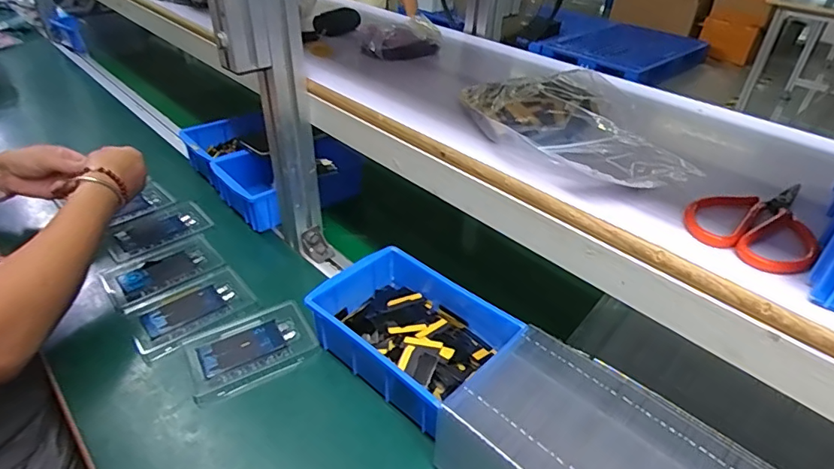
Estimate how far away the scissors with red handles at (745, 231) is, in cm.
37.0
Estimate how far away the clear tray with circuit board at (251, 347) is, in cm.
54.2
